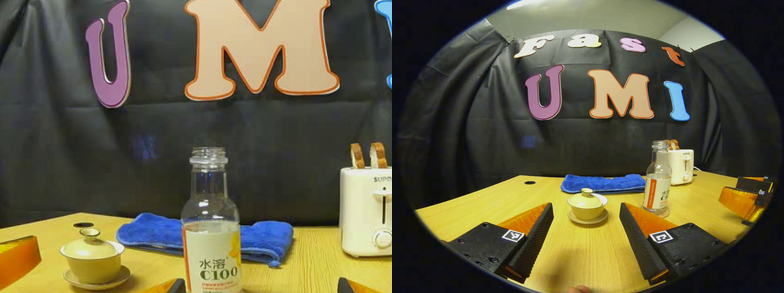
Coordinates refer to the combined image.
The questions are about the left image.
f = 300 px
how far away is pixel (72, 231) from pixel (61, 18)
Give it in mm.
I'd say 787mm.

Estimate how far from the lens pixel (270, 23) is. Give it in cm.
Depth: 63.7cm.

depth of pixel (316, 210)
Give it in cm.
62.9cm or so.

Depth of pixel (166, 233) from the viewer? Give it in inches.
20.3in, roughly.

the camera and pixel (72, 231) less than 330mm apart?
No.

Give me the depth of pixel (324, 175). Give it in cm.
61.4cm, roughly.

